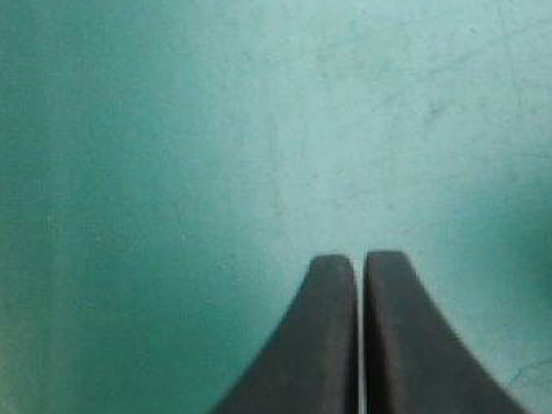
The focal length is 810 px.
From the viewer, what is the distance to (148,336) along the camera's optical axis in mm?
261

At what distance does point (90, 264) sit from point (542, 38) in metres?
0.172

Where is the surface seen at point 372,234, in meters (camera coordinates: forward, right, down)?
(0.269, 0.032, 0.009)

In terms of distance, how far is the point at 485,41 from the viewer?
279mm

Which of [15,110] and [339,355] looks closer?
[339,355]

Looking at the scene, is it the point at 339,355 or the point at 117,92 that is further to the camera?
the point at 117,92

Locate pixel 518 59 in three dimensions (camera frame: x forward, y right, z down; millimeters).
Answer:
(280, 86, -52)

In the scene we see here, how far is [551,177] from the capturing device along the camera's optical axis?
27.7 centimetres

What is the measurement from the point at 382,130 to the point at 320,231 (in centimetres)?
4.1

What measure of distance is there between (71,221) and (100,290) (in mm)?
23

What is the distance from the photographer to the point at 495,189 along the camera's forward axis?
0.275 metres

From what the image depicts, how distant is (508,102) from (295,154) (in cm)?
7.8

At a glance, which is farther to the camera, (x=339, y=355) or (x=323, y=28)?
(x=323, y=28)

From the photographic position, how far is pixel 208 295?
0.863 ft

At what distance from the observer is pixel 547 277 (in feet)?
0.900

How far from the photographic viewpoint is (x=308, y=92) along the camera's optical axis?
10.68 inches

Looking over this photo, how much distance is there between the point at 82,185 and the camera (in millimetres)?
262

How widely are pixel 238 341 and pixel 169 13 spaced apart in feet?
0.357

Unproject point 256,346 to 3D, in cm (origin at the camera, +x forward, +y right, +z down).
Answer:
(26.3, -0.6, 4.3)

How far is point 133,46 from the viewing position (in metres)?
0.267

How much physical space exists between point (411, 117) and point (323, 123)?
0.102 ft
